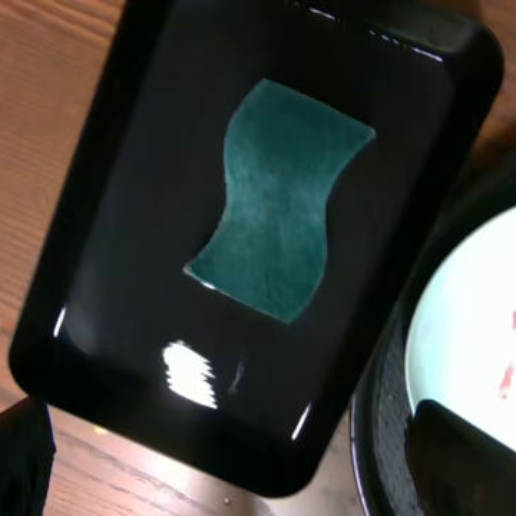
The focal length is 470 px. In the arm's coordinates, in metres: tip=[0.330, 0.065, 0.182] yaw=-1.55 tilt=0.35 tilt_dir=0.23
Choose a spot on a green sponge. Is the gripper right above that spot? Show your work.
Green sponge: pixel (294, 141)
Going straight down, the gripper lands at: (249, 287)
Gap right in the picture ≈ 0.023 m
Gap up in the picture ≈ 0.079 m
Picture right, in the arm's axes = (cos(yaw), sin(yaw)) = (cos(-1.55), sin(-1.55)) = (0.021, -1.000)
Picture up, in the arm's axes = (-sin(yaw), cos(yaw)) = (1.000, 0.021)
Move = gap right × picture right + gap up × picture up = 0.023 × (0.021, -1.000) + 0.079 × (1.000, 0.021) = (0.079, -0.021) m
Target = tip + move = (0.330, 0.065) + (0.079, -0.021) = (0.409, 0.044) m
Length of the move = √(0.079² + (-0.021)²) = 0.082 m
Lined up (within 0.02 m)? 0.082 ≥ 0.02, so no
